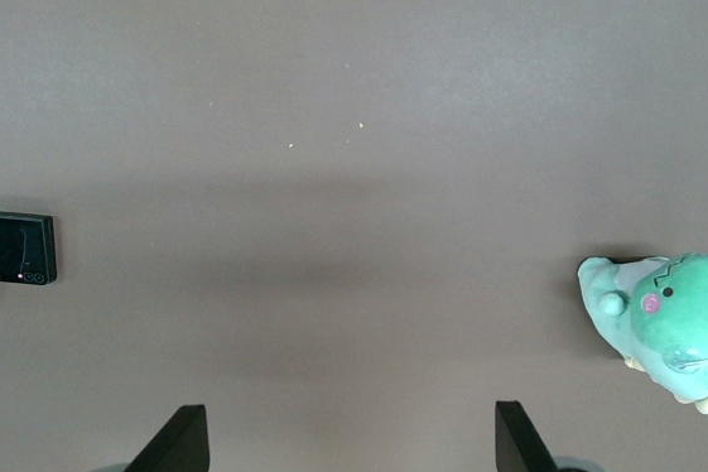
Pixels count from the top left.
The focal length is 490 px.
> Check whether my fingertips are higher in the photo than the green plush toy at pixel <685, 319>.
no
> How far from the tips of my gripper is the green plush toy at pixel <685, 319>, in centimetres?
34
